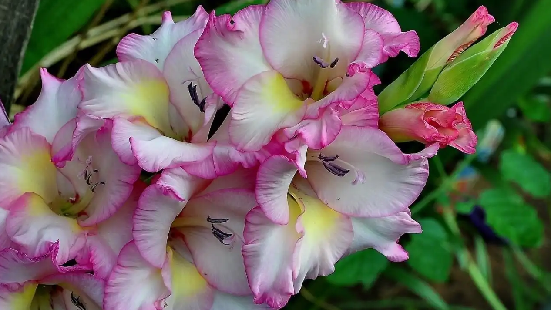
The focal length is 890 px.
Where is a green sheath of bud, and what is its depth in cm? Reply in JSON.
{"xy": [469, 67], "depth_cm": 34.4}
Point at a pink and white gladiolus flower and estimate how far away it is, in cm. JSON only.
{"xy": [19, 181], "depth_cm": 36.7}
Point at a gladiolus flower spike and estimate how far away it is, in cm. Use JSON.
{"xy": [178, 221], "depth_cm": 37.6}
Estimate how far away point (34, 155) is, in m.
0.373
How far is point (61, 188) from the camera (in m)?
0.391
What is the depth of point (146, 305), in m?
0.346
